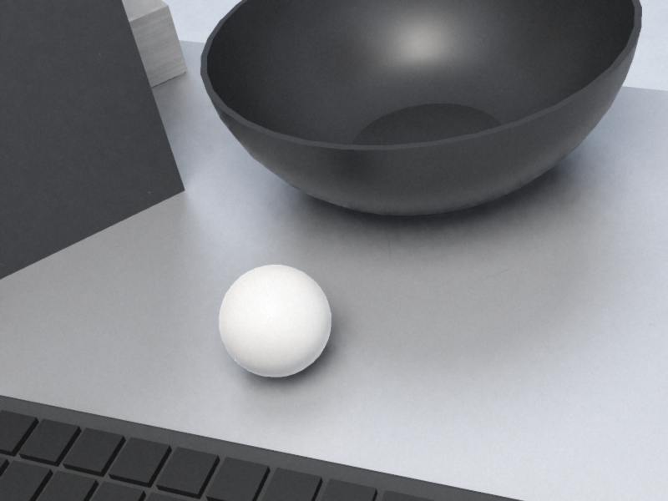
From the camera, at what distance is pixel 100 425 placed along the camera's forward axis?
33.6 centimetres

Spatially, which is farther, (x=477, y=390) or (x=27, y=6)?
(x=27, y=6)

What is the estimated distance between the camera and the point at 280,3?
474mm

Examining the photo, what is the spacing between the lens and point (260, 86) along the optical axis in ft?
1.509

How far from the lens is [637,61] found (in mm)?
2223

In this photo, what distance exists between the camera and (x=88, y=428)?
0.332 m

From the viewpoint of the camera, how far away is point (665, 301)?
356 mm

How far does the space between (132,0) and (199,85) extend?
0.207 feet

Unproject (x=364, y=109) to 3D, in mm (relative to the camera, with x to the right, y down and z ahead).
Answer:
(16, -74, 484)

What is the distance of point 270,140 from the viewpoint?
36.2cm

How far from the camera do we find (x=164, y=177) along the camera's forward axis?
17.95 inches

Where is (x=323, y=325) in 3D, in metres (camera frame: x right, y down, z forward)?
(-0.004, 0.028, 0.342)

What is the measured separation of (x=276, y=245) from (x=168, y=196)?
2.96 inches

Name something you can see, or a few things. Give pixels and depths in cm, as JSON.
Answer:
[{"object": "ball", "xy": [275, 321], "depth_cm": 33.1}]

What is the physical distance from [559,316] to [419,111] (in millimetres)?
161

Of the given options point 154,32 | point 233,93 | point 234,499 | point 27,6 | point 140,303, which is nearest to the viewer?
point 234,499

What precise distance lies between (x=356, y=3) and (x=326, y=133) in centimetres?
7.7

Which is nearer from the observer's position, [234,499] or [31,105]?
[234,499]
